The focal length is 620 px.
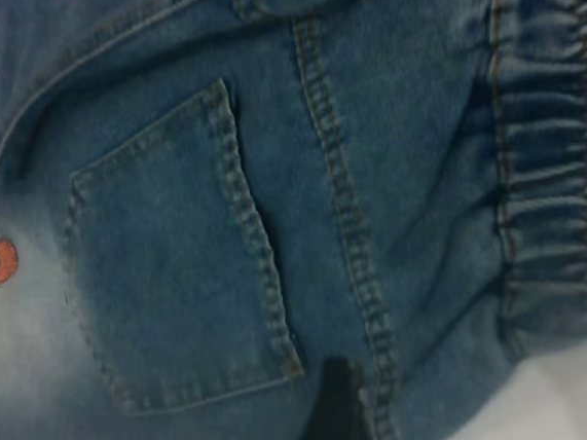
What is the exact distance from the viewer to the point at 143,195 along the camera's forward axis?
0.264 meters

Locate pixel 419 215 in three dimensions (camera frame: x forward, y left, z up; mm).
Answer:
(201, -40, 1)

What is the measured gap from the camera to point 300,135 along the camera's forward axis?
8.65 inches

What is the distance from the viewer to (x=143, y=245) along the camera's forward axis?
0.268m

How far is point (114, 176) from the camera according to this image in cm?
27.2

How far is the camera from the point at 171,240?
0.258m

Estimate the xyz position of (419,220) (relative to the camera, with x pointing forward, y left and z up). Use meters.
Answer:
(0.201, -0.041, 0.000)

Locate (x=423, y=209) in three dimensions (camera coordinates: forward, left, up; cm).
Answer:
(20.0, -4.1, 0.3)

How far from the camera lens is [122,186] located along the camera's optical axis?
0.270m

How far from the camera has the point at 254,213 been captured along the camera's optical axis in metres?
0.232

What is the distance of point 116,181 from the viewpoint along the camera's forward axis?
0.272m

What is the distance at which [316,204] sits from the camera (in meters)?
0.220
